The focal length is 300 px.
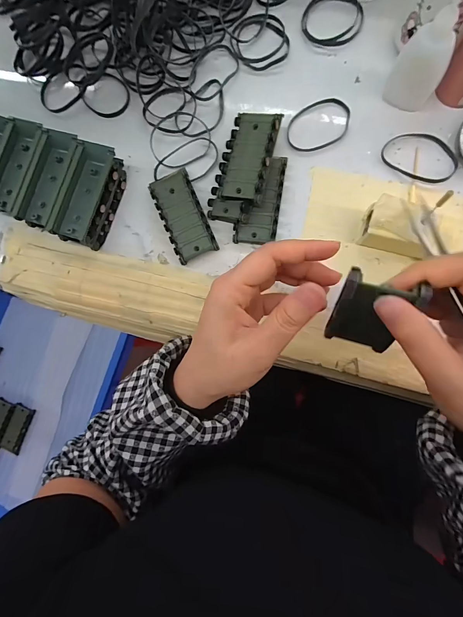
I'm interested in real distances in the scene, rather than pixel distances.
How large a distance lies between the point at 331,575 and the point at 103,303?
0.418 metres

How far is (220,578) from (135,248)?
0.397 metres

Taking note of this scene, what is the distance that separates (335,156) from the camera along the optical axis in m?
0.308

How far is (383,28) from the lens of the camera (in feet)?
1.025

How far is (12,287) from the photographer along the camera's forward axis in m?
0.343

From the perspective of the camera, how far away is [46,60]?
0.351m

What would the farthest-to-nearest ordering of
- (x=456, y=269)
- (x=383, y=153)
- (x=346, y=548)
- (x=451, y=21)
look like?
(x=346, y=548) → (x=383, y=153) → (x=451, y=21) → (x=456, y=269)

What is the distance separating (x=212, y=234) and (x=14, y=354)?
57.8 cm

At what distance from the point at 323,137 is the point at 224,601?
1.726ft

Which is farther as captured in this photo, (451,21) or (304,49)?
(304,49)

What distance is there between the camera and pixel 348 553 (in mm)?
374

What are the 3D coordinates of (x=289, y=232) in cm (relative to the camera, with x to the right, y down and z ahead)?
(5.9, -7.8, 30.5)

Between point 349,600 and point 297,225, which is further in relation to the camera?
point 349,600

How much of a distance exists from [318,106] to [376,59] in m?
0.078

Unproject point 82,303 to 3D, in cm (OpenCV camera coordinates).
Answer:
(-15.8, -0.5, 31.9)

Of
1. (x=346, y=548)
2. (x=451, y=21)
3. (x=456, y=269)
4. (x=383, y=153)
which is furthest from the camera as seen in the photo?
(x=346, y=548)

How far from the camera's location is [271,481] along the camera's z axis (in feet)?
1.398

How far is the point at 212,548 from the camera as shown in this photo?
1.216ft

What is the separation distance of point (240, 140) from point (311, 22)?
17.0 centimetres

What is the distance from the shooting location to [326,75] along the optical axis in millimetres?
320

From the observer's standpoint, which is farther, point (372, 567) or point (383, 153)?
point (372, 567)

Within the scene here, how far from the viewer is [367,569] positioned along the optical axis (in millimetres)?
360

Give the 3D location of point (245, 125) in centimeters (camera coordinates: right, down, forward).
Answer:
(1.4, -17.9, 29.2)
